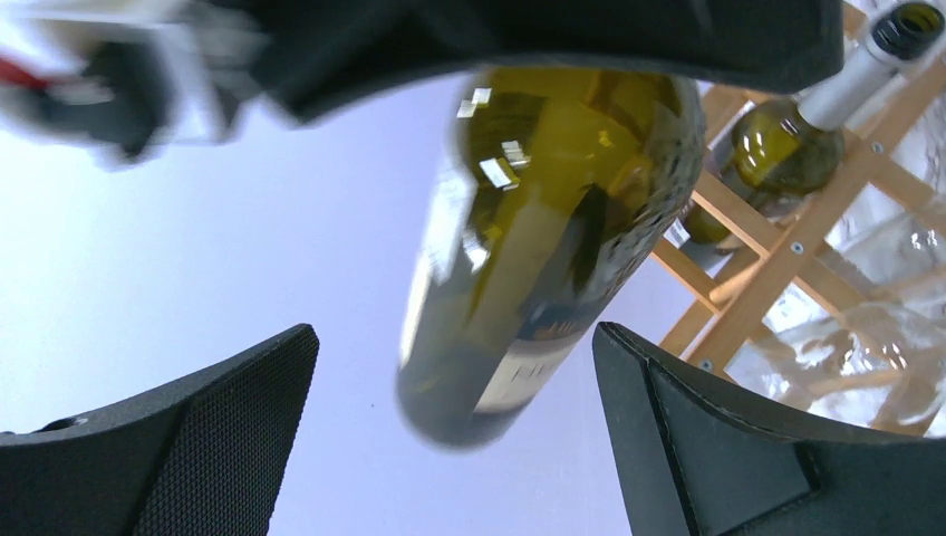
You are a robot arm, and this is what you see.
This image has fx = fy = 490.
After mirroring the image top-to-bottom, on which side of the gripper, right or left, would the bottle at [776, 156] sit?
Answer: right
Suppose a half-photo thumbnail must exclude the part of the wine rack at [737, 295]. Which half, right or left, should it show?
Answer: left
